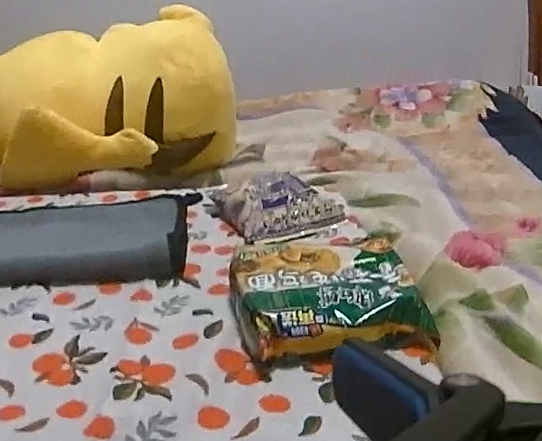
Which is nearer to the camera, would you say: the point at x=264, y=331 or the point at x=463, y=95?
Answer: the point at x=264, y=331
Which is nearer to the camera, would you say: the point at x=461, y=320 or the point at x=263, y=77?
Answer: the point at x=461, y=320
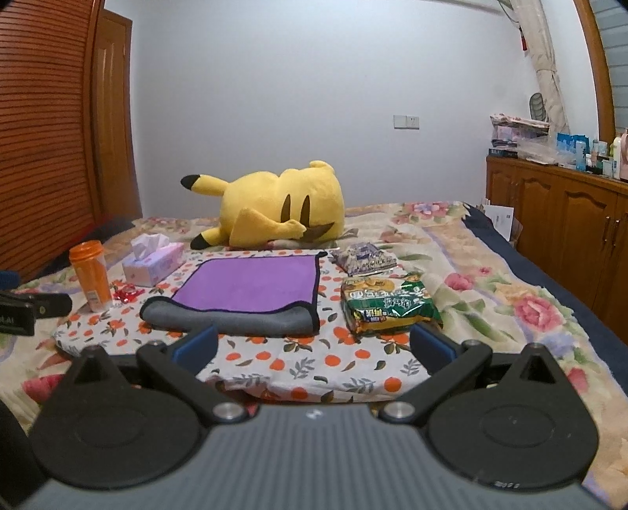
Which is nearer to the camera, would you say: the point at x=111, y=370 or the point at x=264, y=317?
Answer: the point at x=111, y=370
Which is nearer to the camera, would you say: the point at x=252, y=314 or the point at x=474, y=203?
Answer: the point at x=252, y=314
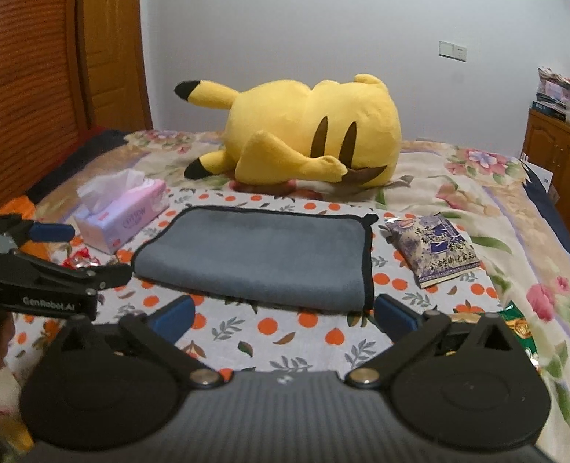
Which is nearer to the camera, would you say: the point at x=203, y=38 or the point at x=482, y=159?
Answer: the point at x=482, y=159
Which is nearer to the camera, would you say: the point at x=192, y=195 or the point at x=120, y=113?
Answer: the point at x=192, y=195
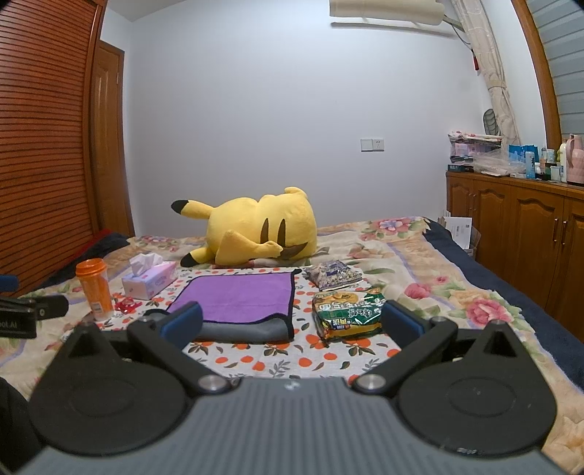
Which is nearer to the camera, would you say: the point at x=227, y=304 or the point at x=358, y=59?
Answer: the point at x=227, y=304
Which is nearer to the camera, would you say: the point at x=248, y=128 or the point at x=216, y=291?
Answer: the point at x=216, y=291
